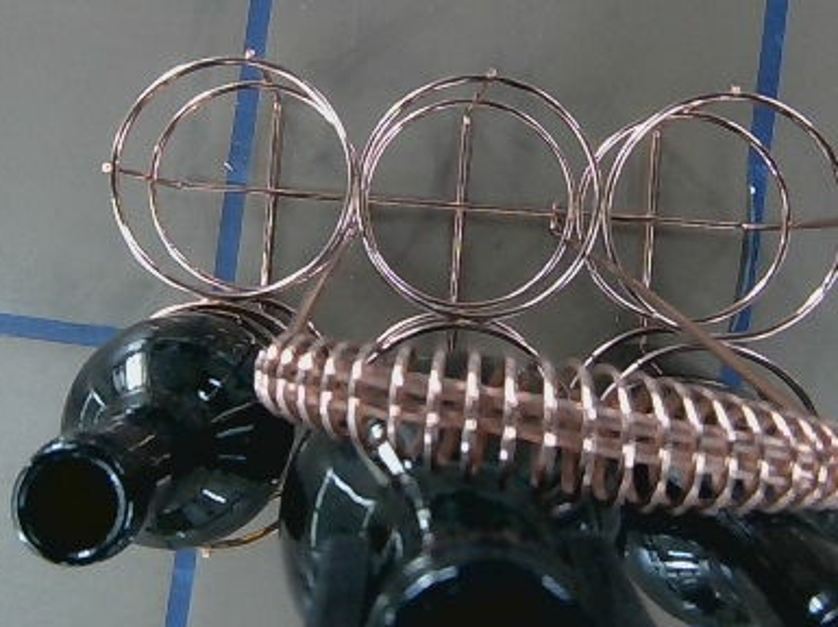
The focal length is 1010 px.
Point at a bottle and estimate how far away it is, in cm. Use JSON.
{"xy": [170, 456], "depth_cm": 24.1}
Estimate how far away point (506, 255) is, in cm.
46.6
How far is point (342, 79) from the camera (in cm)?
46.9
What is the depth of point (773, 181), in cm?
46.4
